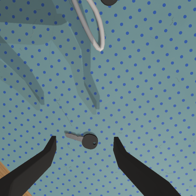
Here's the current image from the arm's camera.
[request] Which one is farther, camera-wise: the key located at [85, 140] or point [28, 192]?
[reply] Point [28, 192]
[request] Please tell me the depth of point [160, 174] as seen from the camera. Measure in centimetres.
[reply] 21.5 cm
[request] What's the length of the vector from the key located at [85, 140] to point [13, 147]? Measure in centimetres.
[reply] 10.3 cm
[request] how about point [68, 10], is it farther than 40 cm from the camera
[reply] No
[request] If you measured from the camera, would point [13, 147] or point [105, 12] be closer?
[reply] Point [105, 12]
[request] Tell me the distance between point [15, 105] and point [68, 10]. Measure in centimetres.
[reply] 13.4 cm
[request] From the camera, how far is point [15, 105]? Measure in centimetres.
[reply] 18.8 cm
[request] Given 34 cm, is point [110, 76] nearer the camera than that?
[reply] Yes
